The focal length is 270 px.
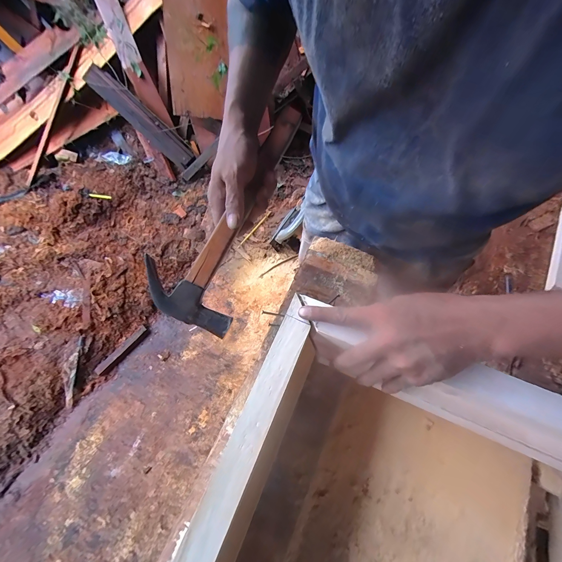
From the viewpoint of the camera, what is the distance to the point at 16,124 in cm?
126.5

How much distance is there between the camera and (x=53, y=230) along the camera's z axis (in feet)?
4.024

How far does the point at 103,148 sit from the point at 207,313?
155.2cm

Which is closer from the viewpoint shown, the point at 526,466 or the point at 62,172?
the point at 526,466

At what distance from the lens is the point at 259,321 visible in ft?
4.106

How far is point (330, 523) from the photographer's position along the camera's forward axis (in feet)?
1.028

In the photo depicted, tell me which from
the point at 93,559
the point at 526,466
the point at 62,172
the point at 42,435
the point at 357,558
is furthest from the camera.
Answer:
the point at 62,172

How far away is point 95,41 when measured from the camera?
4.048 ft

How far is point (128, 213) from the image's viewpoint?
4.331 feet

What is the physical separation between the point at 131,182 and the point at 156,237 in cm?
32.1

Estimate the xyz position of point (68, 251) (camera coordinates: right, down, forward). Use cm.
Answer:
(-97.2, -13.4, 122.9)

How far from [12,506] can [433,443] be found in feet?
4.943

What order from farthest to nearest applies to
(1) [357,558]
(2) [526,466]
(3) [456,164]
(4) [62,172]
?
(4) [62,172] > (2) [526,466] > (1) [357,558] > (3) [456,164]

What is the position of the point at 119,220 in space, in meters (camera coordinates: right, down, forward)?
(-0.784, -0.295, 1.306)

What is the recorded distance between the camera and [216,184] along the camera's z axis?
32.7 cm

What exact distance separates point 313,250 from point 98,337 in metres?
1.170

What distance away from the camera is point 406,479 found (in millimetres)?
329

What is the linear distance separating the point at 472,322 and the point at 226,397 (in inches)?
42.10

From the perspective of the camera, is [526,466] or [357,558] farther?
[526,466]

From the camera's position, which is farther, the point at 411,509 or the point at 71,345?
the point at 71,345

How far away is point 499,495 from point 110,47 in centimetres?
192.0

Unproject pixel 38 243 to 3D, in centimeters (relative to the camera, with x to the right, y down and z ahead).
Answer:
(-110.7, -17.0, 122.8)

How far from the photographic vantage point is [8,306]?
1.142m
